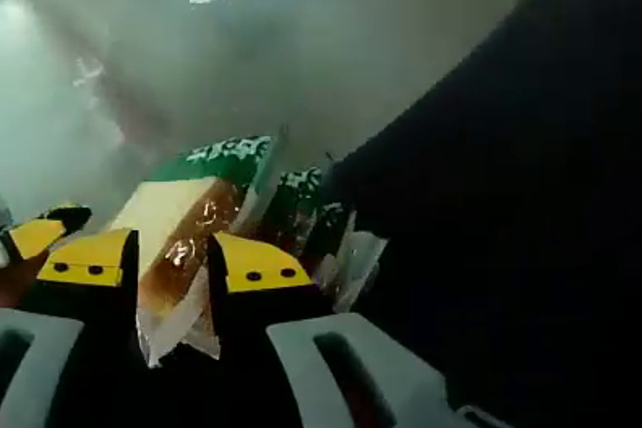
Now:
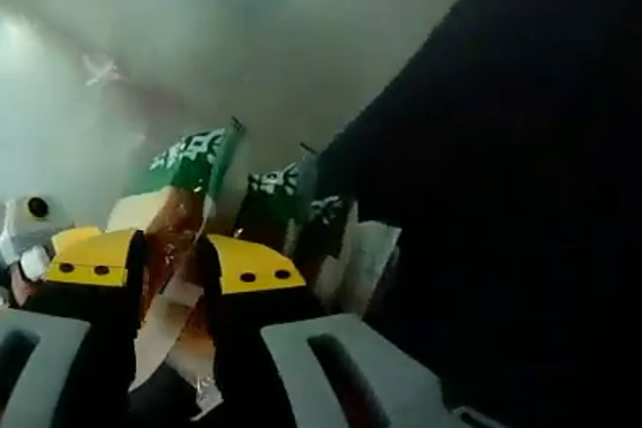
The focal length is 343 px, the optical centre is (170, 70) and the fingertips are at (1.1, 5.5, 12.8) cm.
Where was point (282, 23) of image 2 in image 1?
[279, 62]
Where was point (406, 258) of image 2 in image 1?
[382, 274]
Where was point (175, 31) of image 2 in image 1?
[173, 47]
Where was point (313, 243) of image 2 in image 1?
[316, 242]
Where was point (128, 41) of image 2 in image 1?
[125, 48]
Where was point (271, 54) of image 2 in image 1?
[258, 86]
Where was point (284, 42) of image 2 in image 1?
[272, 77]
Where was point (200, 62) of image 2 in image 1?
[190, 81]
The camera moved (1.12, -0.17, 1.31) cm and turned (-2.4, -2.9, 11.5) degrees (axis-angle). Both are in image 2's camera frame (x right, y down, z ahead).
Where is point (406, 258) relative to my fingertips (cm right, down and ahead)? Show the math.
Same point in image 1: (382, 274)
Lens distortion: too large to triangulate
Estimated depth ~ 15.3 cm
Right of the camera ~ 14.9 cm
Down from the camera ~ 11.9 cm
Offset = (right, down, depth) - fingertips = (14.9, 11.9, 15.3) - (1.1, 5.5, 12.8) = (13.8, 6.4, 2.5) cm
Between the fingers? no
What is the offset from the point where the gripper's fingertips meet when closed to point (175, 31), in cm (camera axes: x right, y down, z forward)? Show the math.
Same point in image 1: (173, 47)
Lens distortion: small
With the camera's turn undone = (173, 47) rotated by (2.4, 2.9, -11.5) degrees = (184, 31)
Parallax in x = 184 - 175 = 9 px, too small to triangulate
Estimated depth ~ 35.7 cm
Right of the camera = (x - centre x) * depth / focal length = (175 - 170) * 35.7 / 343 = 0.5 cm
Down from the camera = (y - centre y) * depth / focal length = (31 - 70) * 35.7 / 343 = -4.1 cm
Offset = (right, down, depth) - fingertips = (0.5, -4.1, 35.7) - (1.1, 5.5, 12.8) = (-0.6, -9.6, 22.9) cm
Between the fingers? no
